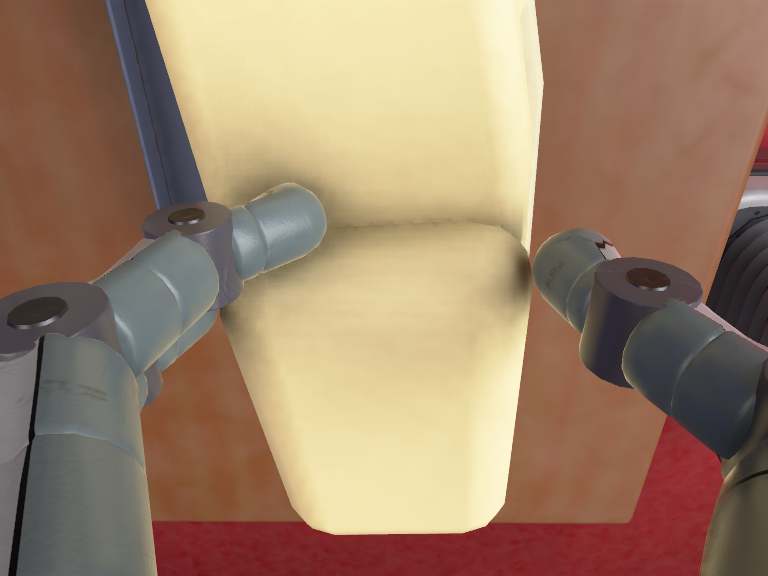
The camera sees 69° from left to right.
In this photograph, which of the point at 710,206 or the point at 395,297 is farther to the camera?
the point at 710,206

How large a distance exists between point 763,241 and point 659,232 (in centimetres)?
70.1

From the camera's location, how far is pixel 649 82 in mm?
340

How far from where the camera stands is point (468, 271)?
123 mm

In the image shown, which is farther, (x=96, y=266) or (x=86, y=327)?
(x=96, y=266)

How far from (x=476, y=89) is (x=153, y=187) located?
294 millimetres

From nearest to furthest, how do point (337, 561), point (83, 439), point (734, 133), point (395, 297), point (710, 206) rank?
point (83, 439) < point (395, 297) < point (734, 133) < point (710, 206) < point (337, 561)

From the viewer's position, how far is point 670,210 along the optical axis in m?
0.384

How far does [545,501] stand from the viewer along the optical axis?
1.792 feet

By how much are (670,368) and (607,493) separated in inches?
20.30

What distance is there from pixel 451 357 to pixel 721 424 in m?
0.061

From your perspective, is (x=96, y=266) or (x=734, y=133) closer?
(x=734, y=133)

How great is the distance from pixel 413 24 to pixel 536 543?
6.766 ft

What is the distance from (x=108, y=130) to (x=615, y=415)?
17.84 inches

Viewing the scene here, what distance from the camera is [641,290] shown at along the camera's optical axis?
98mm

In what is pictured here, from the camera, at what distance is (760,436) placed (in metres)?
0.077

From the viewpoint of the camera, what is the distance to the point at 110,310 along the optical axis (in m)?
0.078

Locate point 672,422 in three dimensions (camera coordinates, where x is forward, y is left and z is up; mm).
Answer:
(1578, -818, -381)

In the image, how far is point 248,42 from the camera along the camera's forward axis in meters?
0.105

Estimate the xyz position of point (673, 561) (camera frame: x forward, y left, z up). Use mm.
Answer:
(1921, -999, -943)

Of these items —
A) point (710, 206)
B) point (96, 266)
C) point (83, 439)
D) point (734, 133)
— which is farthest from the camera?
point (96, 266)

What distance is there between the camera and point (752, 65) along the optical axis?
334 millimetres

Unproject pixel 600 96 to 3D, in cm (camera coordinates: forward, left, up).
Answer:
(34.5, -13.4, 11.9)
